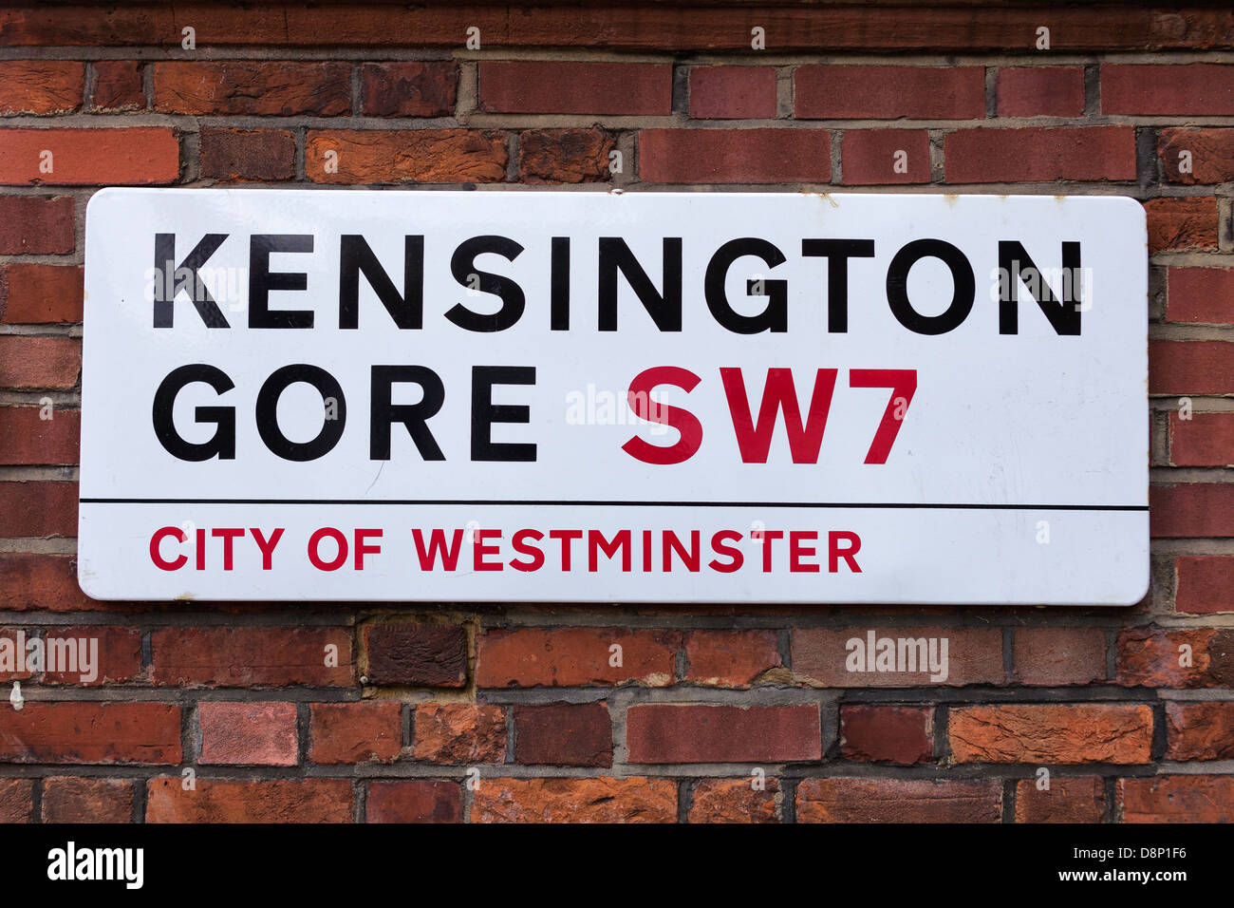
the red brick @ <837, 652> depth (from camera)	108.8 centimeters
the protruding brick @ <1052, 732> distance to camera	108.4 centimeters
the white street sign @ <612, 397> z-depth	106.1 centimeters
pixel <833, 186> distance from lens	109.1 centimeters
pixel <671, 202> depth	107.2 centimeters
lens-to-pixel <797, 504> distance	105.8 centimeters
